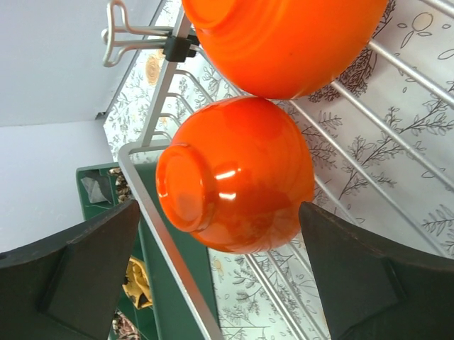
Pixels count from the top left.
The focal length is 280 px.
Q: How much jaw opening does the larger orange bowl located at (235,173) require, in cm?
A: 9.6 cm.
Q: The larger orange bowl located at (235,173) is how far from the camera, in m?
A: 0.140 m.
